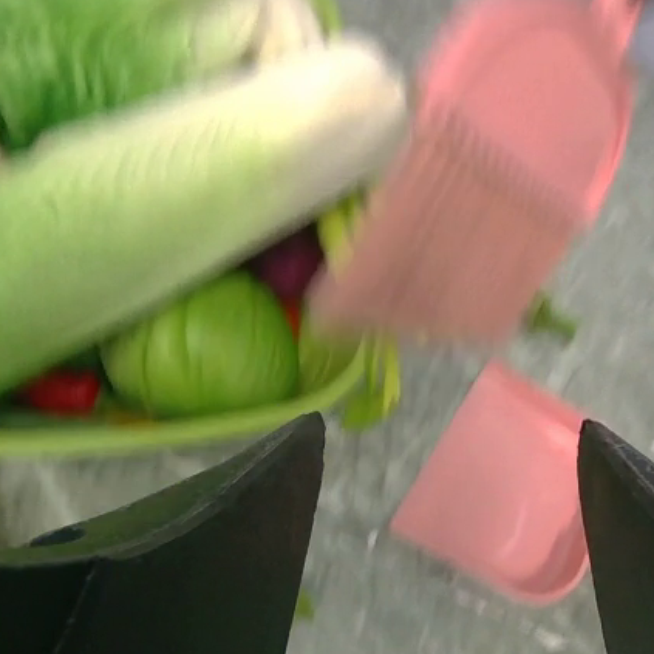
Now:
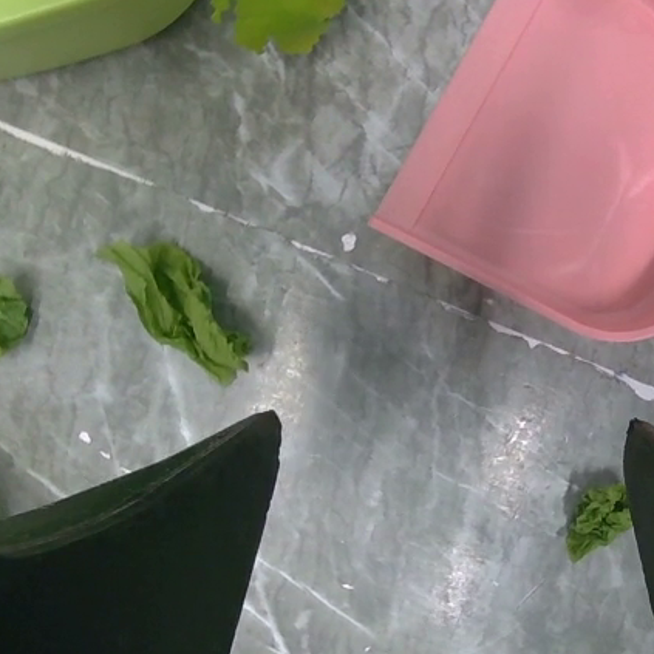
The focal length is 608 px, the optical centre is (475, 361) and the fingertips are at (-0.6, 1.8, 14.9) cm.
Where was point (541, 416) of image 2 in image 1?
out of view
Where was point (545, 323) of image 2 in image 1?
[487, 595]
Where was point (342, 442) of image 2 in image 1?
out of view
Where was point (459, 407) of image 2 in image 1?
[436, 652]
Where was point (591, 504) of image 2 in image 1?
out of view
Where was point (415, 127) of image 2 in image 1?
[415, 471]
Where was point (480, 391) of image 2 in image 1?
[448, 643]
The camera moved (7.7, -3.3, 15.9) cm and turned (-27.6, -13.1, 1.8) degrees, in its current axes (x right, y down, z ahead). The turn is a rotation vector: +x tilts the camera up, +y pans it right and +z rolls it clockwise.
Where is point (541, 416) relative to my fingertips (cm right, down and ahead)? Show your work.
In image 1: out of view, so can't triangulate
Estimated depth ≈ 25.8 cm
Right of the camera = (x − centre x) × depth ÷ focal length = (541 − 475) × 25.8 ÷ 608 = 2.8 cm
Down from the camera = (y − centre y) × depth ÷ focal length = (416 − 361) × 25.8 ÷ 608 = 2.3 cm
Offset = (right, down, depth) − fingertips = (2.8, 2.3, 25.8) − (-0.6, 1.8, 14.9) = (3.4, 0.5, 10.9) cm
Is that point where the fingertips would close? no
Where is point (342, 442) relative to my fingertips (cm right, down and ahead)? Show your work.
In image 1: out of view, so can't triangulate
Estimated depth ≈ 24.8 cm
Right of the camera = (x − centre x) × depth ÷ focal length = (342 − 475) × 24.8 ÷ 608 = -5.4 cm
Down from the camera = (y − centre y) × depth ÷ focal length = (442 − 361) × 24.8 ÷ 608 = 3.3 cm
Offset = (right, down, depth) − fingertips = (-5.4, 3.3, 24.8) − (-0.6, 1.8, 14.9) = (-4.8, 1.5, 9.9) cm
Is that point where the fingertips would close? no
